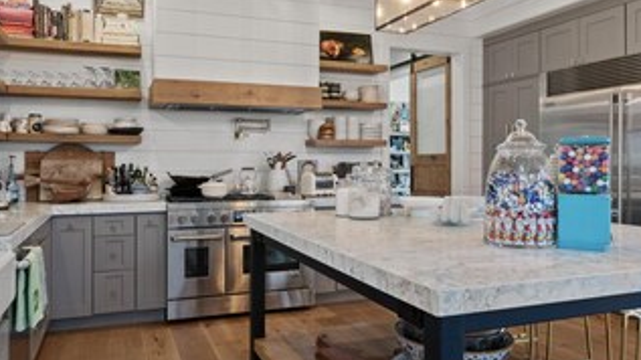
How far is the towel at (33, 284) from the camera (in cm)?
251.4
